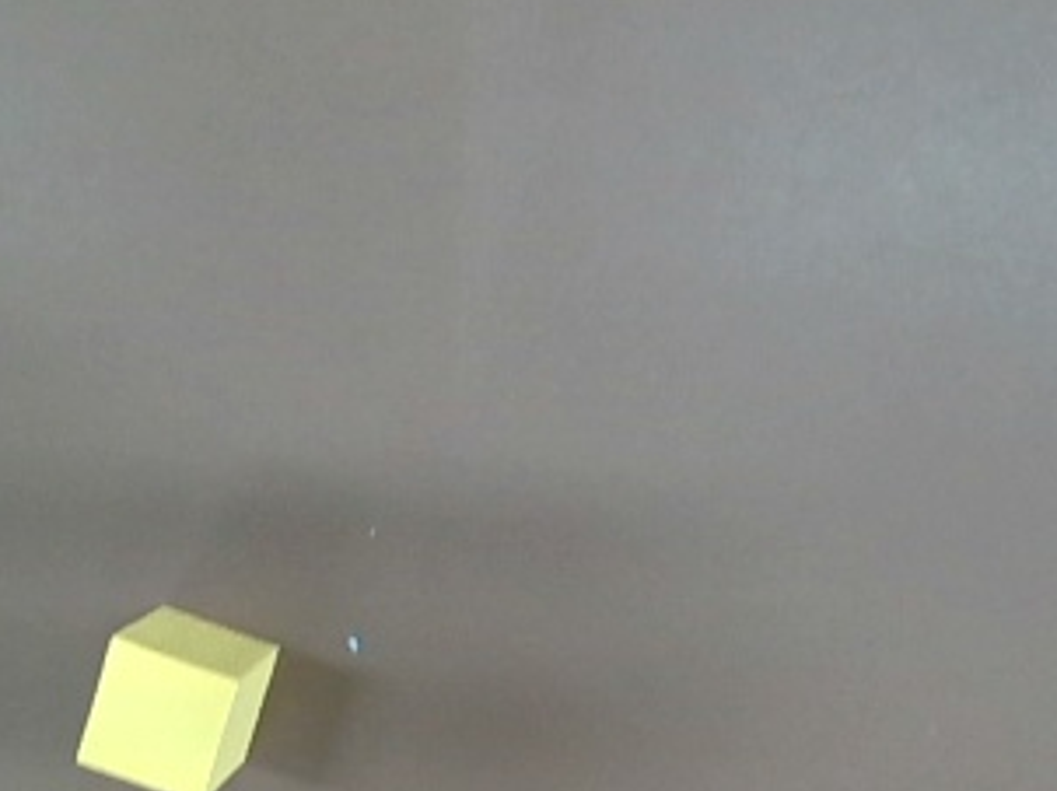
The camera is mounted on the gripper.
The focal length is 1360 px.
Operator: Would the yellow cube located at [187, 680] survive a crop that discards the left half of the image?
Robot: No
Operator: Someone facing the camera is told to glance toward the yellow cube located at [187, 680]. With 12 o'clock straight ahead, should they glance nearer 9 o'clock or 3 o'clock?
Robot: 3 o'clock
